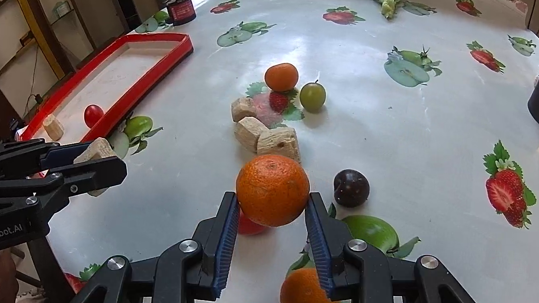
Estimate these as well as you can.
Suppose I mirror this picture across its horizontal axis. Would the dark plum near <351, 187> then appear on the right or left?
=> right
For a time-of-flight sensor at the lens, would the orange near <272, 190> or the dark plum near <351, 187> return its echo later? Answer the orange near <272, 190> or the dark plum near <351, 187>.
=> the dark plum
